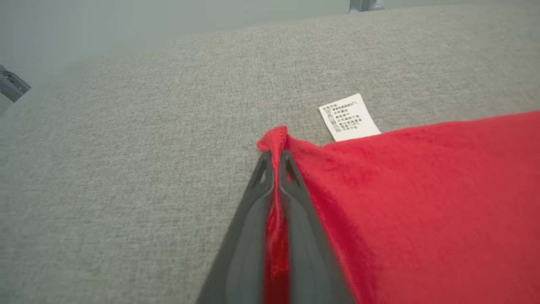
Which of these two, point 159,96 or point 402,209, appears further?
point 159,96

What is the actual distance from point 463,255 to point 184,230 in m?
0.12

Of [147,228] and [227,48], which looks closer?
[147,228]

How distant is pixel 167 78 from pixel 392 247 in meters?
0.19

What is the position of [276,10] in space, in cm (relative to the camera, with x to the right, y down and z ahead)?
(1.4, -32.1, 47.4)

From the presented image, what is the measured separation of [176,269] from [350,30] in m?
0.22

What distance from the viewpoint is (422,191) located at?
0.294ft

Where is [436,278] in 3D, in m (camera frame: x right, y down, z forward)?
(0.061, 0.048, 0.071)

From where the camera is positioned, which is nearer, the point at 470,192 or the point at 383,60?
the point at 470,192

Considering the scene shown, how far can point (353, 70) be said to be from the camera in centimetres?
14.4

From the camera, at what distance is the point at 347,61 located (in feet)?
0.50

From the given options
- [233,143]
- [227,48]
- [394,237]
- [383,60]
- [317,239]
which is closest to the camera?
[317,239]

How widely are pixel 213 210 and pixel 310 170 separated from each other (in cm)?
5.1

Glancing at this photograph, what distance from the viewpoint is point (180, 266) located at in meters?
0.09

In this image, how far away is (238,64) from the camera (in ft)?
0.55

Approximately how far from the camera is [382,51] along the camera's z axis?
15.5 centimetres

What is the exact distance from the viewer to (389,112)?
0.12 metres

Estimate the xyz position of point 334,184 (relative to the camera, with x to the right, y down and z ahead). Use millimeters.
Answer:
(30, 18, 96)

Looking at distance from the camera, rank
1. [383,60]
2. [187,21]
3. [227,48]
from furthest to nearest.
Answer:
1. [187,21]
2. [227,48]
3. [383,60]

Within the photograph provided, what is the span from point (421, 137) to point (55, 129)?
0.834 feet

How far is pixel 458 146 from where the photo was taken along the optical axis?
0.327ft

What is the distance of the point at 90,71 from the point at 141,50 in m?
0.06

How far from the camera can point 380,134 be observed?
0.11 m
